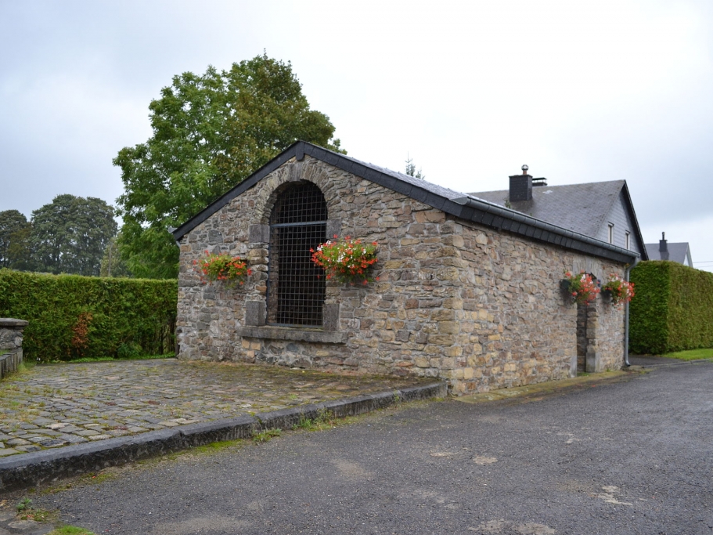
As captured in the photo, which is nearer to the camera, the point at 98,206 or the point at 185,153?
the point at 185,153

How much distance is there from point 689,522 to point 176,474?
337cm

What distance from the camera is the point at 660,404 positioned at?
25.9 feet

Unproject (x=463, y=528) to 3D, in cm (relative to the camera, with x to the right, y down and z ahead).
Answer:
(61, 148, 324)

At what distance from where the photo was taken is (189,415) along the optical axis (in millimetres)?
5466

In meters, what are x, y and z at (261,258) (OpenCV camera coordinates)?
(-1.73, -0.17, 10.48)

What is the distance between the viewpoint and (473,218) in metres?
8.18

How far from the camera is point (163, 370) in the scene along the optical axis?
31.5ft

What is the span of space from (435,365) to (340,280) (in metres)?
2.03

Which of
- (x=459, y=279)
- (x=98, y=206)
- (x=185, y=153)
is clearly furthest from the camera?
(x=98, y=206)

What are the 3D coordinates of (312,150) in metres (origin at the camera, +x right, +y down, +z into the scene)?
(-0.75, -2.02, 9.84)

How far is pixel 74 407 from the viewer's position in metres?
5.83

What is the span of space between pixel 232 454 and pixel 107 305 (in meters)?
9.27

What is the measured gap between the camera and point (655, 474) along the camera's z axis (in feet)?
14.4

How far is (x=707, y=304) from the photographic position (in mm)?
19033

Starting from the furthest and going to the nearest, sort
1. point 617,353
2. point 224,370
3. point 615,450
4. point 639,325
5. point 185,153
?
point 185,153 > point 639,325 > point 617,353 > point 224,370 > point 615,450

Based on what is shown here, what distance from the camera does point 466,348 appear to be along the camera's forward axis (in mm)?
8123

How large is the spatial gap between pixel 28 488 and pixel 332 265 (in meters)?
5.60

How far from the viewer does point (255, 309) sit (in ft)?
33.8

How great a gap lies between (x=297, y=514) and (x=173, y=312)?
11.4 metres

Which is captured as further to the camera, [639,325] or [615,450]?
[639,325]

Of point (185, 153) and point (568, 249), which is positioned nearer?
point (568, 249)

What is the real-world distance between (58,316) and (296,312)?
521 cm
